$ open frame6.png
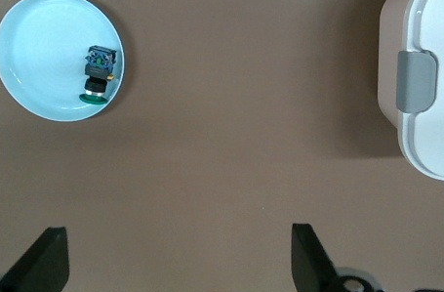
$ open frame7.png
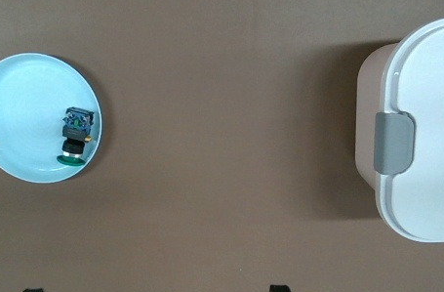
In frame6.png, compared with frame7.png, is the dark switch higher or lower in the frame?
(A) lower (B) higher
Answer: B
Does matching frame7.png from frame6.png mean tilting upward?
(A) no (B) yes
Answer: B
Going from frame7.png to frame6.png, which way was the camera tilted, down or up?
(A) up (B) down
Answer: B
